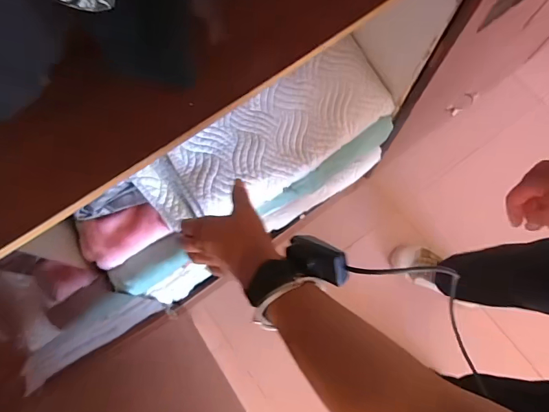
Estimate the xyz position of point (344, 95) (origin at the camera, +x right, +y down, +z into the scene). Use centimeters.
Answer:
(11.9, -18.7, 68.6)

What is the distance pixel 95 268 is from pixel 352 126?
47.2 cm

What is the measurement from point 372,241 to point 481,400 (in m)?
0.915

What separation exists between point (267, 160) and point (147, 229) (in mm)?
218

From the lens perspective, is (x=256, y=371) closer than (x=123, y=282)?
No

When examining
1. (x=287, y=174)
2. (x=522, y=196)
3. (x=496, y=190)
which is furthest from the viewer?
(x=496, y=190)

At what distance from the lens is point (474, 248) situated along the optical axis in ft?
3.661

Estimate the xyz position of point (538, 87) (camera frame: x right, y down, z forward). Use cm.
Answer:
(84.0, -37.7, 128.8)

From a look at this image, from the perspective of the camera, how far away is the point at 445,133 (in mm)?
1238

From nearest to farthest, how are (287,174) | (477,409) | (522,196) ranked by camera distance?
(477,409) < (522,196) < (287,174)

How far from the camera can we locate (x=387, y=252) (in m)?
1.148

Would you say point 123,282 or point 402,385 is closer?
point 402,385

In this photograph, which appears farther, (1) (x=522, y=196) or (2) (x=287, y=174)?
(2) (x=287, y=174)

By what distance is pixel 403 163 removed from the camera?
1205 mm

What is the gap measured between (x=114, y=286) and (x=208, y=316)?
47.4cm

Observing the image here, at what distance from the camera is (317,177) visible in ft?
2.384

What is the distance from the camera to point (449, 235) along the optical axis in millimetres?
1143

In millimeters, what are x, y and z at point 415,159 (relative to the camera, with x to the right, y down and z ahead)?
(420, -139, 1204)

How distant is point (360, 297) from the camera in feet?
3.499

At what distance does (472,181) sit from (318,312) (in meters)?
1.000

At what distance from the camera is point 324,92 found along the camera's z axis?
686mm

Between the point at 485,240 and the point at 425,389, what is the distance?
38.61 inches

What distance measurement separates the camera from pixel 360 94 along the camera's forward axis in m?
0.691
